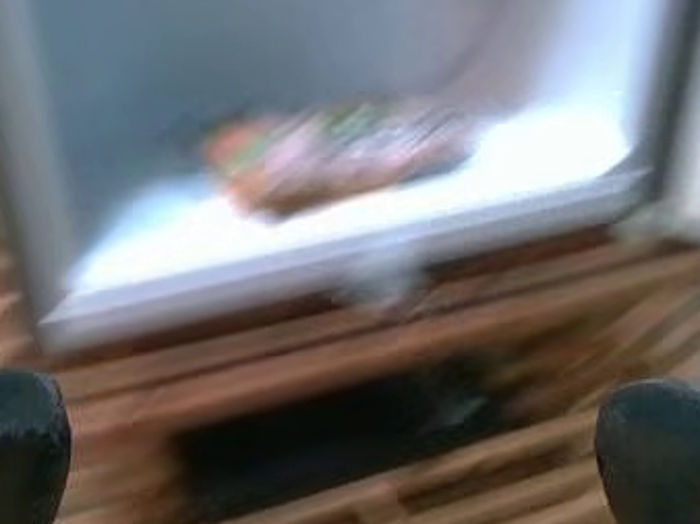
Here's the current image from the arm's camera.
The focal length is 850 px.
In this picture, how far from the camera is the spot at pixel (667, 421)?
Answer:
8.9 cm
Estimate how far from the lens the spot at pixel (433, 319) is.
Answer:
46.2 cm
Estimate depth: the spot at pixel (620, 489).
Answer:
9.9 cm
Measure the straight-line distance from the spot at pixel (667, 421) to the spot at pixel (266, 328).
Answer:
38.2 cm
